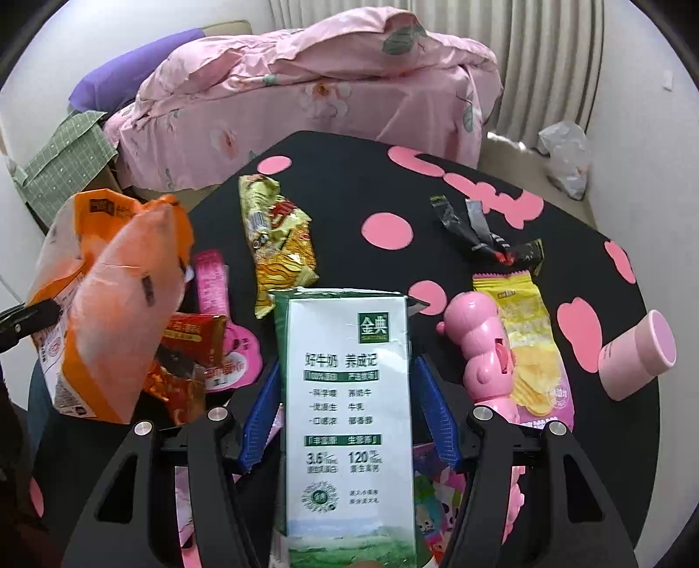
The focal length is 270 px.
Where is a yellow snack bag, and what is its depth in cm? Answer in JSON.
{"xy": [280, 240], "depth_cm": 17.3}
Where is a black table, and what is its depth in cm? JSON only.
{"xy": [341, 175], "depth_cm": 26.7}
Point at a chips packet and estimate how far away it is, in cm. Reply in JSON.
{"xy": [529, 345], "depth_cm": 14.5}
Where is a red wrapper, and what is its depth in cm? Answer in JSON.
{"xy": [188, 363], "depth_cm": 11.3}
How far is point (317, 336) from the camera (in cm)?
10.0
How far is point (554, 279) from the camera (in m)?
0.198
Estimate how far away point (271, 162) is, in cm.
28.7
